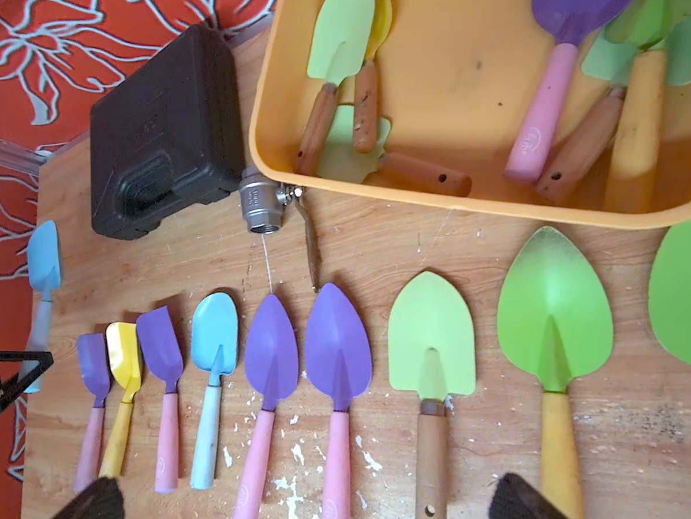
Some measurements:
Q: If the wrist camera rolled 180 degrees about its lens axis, on which side of the brown handle @ 594,131 would the light blue shovel @ 213,319 appear, right or left?
A: right
Q: If the two objects were slid sideways until they lined up along the camera's line of sight, which would block the other from view, the brown handle @ 594,131 or the light blue shovel @ 213,319?
A: the brown handle
Q: If someone accidentally deleted half the image and the brown handle @ 594,131 vanished, which half went, right or left?
A: right
Q: If this photo were rotated 90 degrees clockwise, would the yellow handle @ 560,478 be above or below the light blue shovel @ 213,319?
A: below
Q: With one ping from a sonar on the camera, would it pick up the echo off the light blue shovel @ 213,319 after the one off the yellow handle @ 560,478?
A: yes
Q: Should a planner that only sees the left half of the picture be able to grasp the yellow handle @ 560,478?
A: no
